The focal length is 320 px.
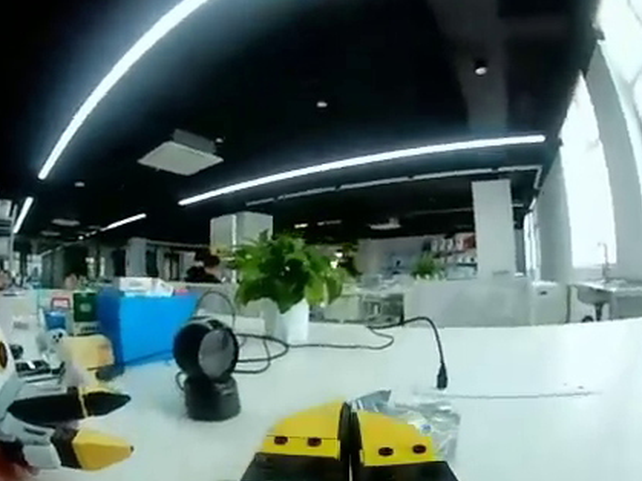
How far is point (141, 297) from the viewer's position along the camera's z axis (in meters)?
0.617

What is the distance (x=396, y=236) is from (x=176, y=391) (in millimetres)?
5175

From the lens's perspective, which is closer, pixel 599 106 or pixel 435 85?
pixel 599 106

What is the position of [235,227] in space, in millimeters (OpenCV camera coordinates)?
(-1528, -234, 5648)

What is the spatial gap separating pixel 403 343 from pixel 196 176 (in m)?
4.722

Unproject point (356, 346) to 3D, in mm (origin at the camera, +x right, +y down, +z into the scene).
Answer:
(88, 278, 814)

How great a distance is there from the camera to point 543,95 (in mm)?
2550

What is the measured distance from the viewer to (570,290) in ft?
6.477

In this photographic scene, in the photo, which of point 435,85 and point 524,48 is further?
point 435,85

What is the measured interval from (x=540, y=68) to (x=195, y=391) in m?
3.326

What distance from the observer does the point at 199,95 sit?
9.588 ft

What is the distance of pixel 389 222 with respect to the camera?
5459 millimetres

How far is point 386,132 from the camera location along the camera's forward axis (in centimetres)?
368.9

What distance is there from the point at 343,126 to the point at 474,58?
169.6cm

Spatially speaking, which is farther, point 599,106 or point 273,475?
point 599,106

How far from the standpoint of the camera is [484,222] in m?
4.625

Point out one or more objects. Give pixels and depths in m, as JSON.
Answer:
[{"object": "stand", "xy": [209, 366], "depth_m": 0.384}]

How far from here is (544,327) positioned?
2.583 ft
